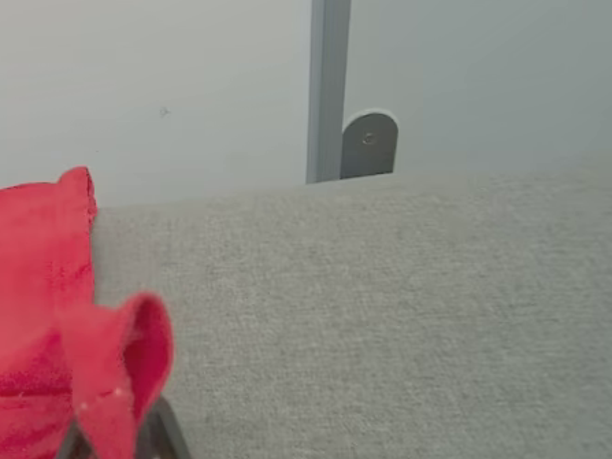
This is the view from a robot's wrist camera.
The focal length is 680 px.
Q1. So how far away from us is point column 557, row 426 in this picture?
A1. 225 mm

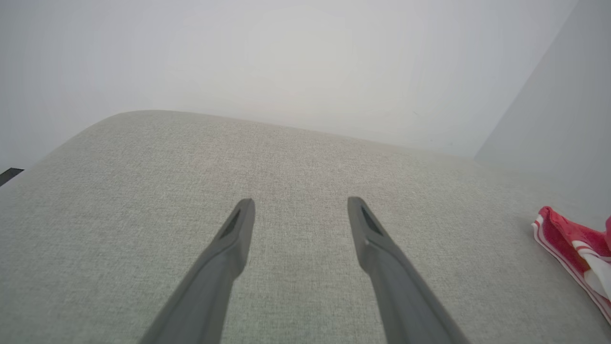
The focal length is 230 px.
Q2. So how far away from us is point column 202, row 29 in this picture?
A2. 502 mm

